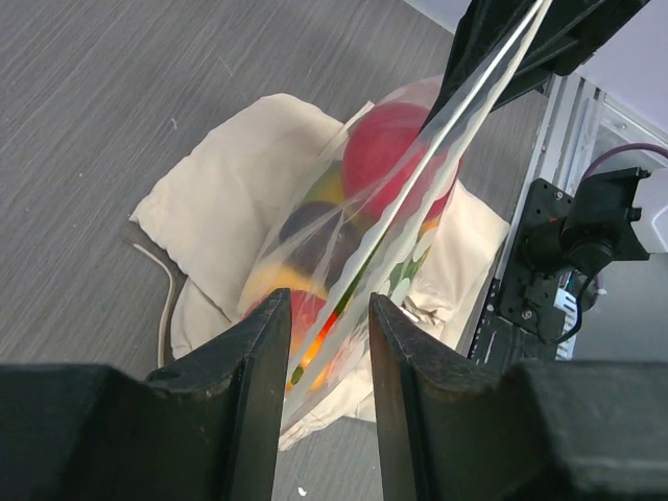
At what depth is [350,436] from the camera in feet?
1.300

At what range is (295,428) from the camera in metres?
0.356

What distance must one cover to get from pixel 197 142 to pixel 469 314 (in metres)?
0.347

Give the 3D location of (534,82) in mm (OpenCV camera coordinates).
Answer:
(100, -84, 202)

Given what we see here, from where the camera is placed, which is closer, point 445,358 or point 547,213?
point 445,358

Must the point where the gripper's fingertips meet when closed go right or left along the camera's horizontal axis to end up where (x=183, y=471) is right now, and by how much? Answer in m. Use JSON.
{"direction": "left", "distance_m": 0.018}

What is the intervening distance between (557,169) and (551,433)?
617mm

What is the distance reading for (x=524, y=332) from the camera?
0.479 m

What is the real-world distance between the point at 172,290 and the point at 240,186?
115 mm

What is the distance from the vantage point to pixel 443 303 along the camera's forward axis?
1.326 feet

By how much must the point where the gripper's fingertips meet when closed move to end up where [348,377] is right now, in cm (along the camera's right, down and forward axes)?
(1.5, 9.6, 22.0)

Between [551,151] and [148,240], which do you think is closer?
[148,240]

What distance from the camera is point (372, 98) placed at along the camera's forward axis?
1.633 ft

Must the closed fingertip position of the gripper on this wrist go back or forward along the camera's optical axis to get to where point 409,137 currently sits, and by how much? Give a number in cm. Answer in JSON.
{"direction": "forward", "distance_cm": 7.0}

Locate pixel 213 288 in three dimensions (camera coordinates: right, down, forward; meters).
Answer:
(-0.102, 0.031, 0.347)

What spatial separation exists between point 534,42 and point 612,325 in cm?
49.4

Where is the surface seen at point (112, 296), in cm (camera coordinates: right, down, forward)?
(-19.9, 4.0, 36.5)

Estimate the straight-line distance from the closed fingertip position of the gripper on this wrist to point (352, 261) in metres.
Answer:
0.019

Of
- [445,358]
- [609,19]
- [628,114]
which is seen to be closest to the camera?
[445,358]

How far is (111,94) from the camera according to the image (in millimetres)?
407

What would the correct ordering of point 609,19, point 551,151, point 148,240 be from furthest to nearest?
point 551,151, point 148,240, point 609,19

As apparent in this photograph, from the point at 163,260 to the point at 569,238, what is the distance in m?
0.400

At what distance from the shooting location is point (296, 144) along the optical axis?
16.64 inches

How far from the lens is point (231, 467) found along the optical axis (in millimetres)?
70

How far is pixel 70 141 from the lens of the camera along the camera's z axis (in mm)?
385

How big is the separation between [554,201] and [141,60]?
1.708ft
